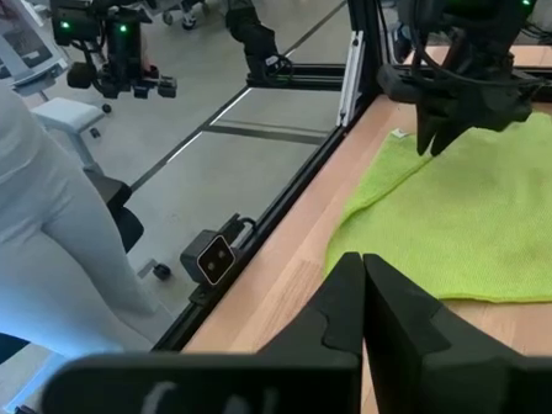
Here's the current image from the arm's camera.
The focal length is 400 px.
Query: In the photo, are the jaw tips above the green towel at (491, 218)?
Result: no
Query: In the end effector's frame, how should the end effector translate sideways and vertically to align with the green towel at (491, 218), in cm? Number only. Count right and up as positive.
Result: (17.6, -10.4)
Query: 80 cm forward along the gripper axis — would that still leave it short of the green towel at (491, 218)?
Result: no
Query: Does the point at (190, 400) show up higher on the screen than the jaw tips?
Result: no
